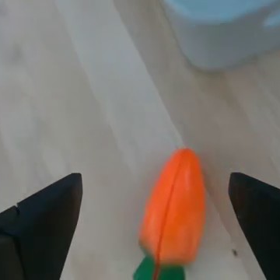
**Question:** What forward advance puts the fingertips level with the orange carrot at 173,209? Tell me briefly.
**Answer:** 34 millimeters more.

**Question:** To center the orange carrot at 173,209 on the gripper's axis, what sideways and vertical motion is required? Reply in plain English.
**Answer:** 13 millimeters to the right and 35 millimeters down to line up with the orange carrot at 173,209.

